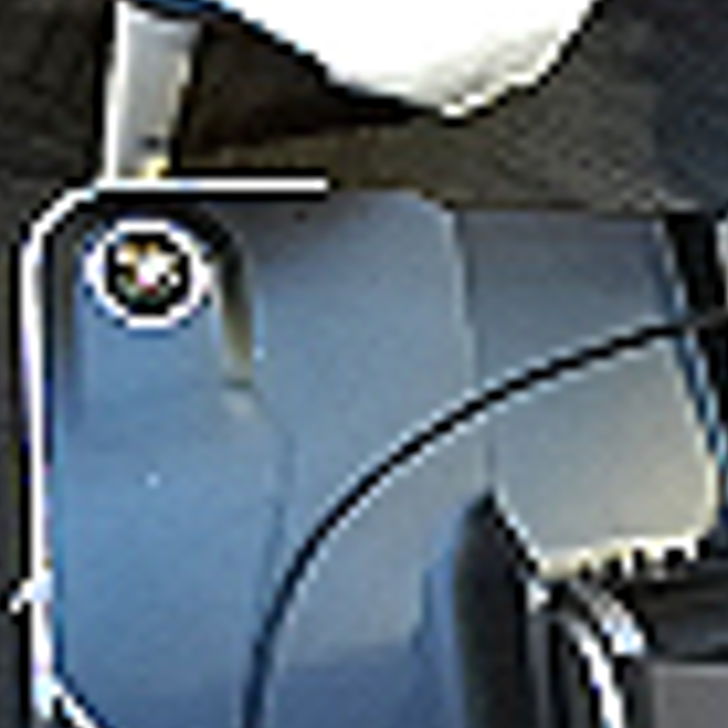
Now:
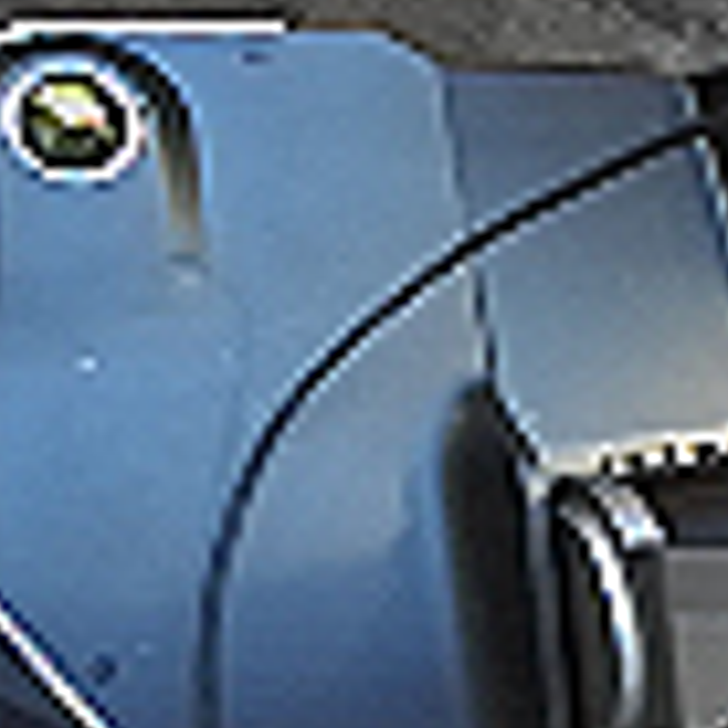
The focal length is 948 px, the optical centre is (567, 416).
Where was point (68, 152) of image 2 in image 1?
[144, 299]
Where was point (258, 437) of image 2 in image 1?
[299, 546]
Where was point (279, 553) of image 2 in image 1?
[314, 650]
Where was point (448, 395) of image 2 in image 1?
[459, 507]
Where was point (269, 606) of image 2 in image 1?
[306, 695]
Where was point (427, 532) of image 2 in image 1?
[441, 630]
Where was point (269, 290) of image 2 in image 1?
[309, 416]
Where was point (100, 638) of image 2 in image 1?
[160, 726]
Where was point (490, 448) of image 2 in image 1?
[494, 557]
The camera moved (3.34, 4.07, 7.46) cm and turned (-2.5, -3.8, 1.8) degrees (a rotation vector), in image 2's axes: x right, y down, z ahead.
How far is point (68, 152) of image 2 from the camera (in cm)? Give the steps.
Same point in image 1: (144, 299)
Lens distortion: small
Without the rotation = (144, 299) rotated by (2.5, 3.8, -1.8) degrees = (211, 273)
Shift in x = 211 - 68 = 143 px
Pixels from centre = 211 - 567 = -356 px
Depth = (focal length * move right - pixels from centre * move ahead) / shift = (948 * 3.34 - (-356) * 7.46) / 143 = (3166.32 - (-2655.76)) / 143 = 5822.08 / 143 = 40.7 cm
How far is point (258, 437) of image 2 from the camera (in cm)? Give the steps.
Same point in image 1: (299, 546)
Lens distortion: small
Without the rotation = (299, 546) rotated by (2.5, 3.8, -1.8) degrees = (370, 510)
Shift in x = 370 - 258 = 112 px
Pixels from centre = 370 - 567 = -197 px
Depth = (focal length * move right - pixels from centre * move ahead) / shift = (948 * 3.34 - (-197) * 7.46) / 112 = (3166.32 - (-1469.62)) / 112 = 4635.94 / 112 = 41.4 cm
